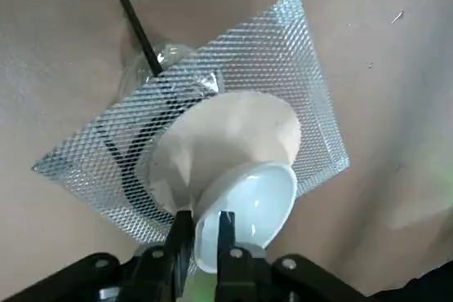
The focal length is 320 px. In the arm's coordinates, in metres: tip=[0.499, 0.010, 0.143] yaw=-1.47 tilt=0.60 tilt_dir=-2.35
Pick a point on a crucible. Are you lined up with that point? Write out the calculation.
Crucible: pixel (255, 201)
Going straight down, the gripper lands at: (207, 228)
Error right in the image ~ 0.027 m
Error up in the image ~ 0.006 m
Image right, in the arm's axes = (cos(yaw), sin(yaw)) = (cos(-1.47), sin(-1.47)) = (0.101, -0.995)
Image up, in the arm's axes = (-sin(yaw), cos(yaw)) = (0.995, 0.101)
Move = error right * image right + error up * image up = 0.027 * (0.101, -0.995) + 0.006 * (0.995, 0.101) = (0.009, -0.026) m
Goal = tip + move = (0.499, 0.010) + (0.009, -0.026) = (0.508, -0.016) m
Length of the move = sqrt(0.009**2 + (-0.026)**2) = 0.028 m
Lined up (within 0.02 m)? 0.028 >= 0.02, so no
